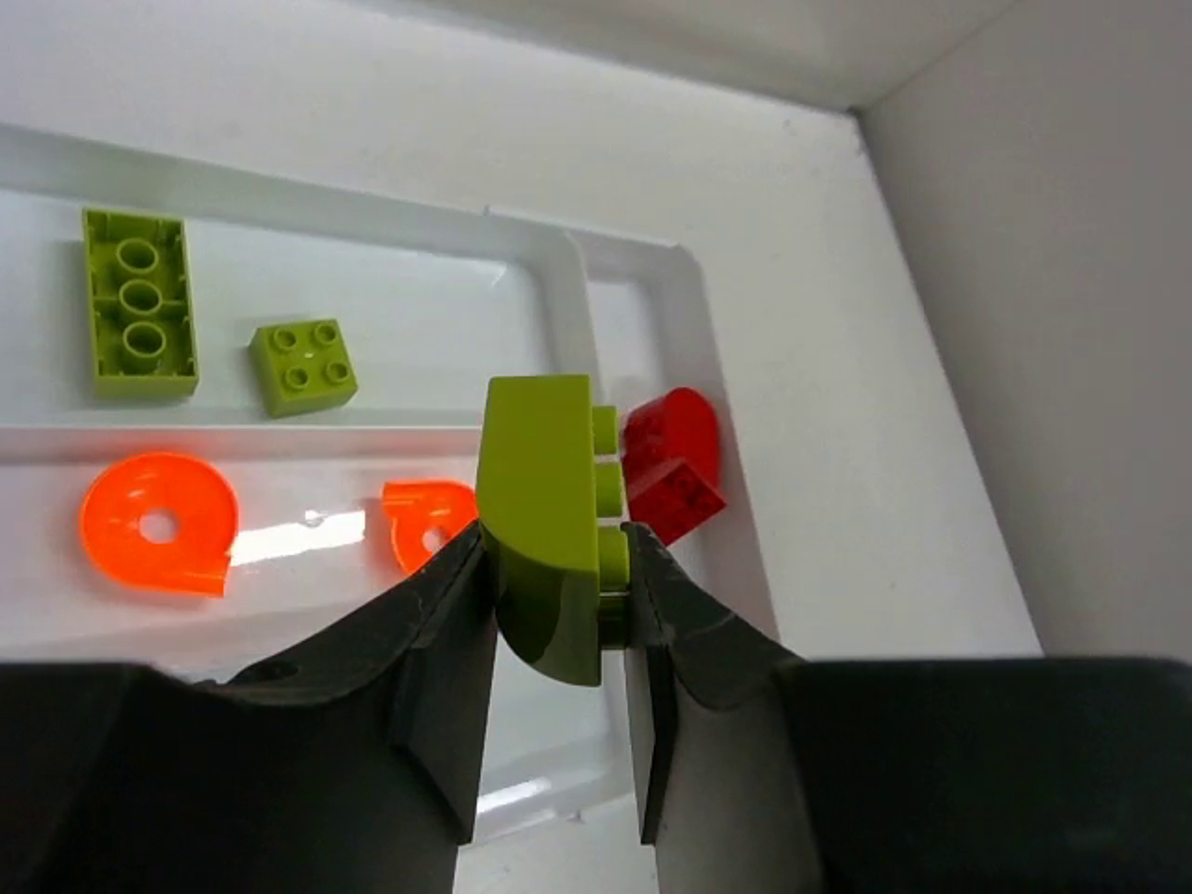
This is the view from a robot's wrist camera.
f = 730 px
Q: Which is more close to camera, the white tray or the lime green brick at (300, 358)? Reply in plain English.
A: The lime green brick is in front.
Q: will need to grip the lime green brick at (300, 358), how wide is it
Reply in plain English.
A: 3.4cm, roughly.
